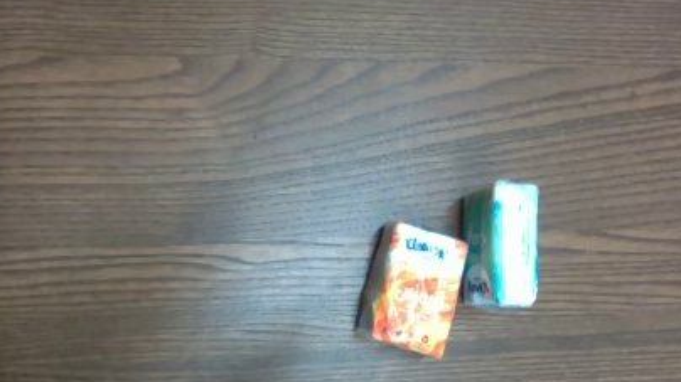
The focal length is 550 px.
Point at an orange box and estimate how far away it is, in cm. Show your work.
Pixel: (417, 270)
Edge pixels: (397, 345), (429, 233)
Apparent span = √((429 − 397)² + (345 − 233)²) = 116 px
True span ≈ 7.2 cm
Distance = focal length × true span ÷ apparent span = 550 × 7.2 ÷ 116 = 34.1 cm
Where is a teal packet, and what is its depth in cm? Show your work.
Pixel: (503, 207)
Edge pixels: (500, 305), (502, 180)
Apparent span = √((502 − 500)² + (305 − 180)²) = 125 px
True span ≈ 7.4 cm
Distance = focal length × true span ÷ apparent span = 550 × 7.4 ÷ 125 = 32.6 cm
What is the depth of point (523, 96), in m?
0.385
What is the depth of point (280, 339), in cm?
34.9
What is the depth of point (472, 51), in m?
0.382
